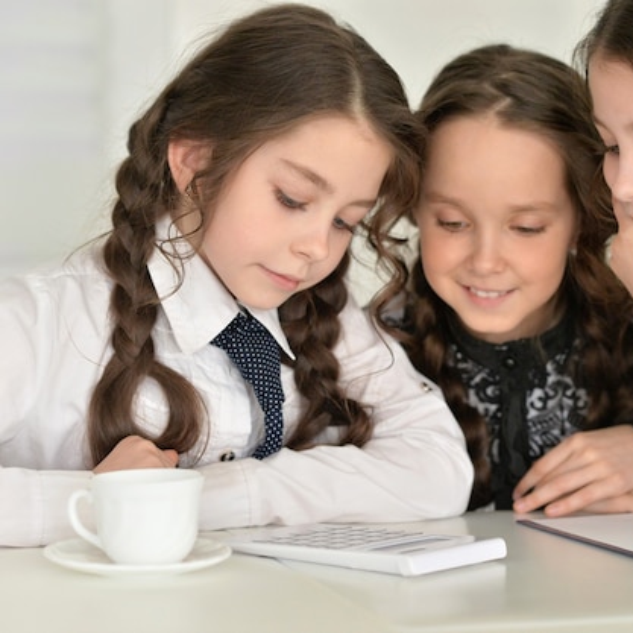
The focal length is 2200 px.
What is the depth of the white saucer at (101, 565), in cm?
167.2
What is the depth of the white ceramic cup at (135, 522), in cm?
165.1
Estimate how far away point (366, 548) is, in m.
1.738
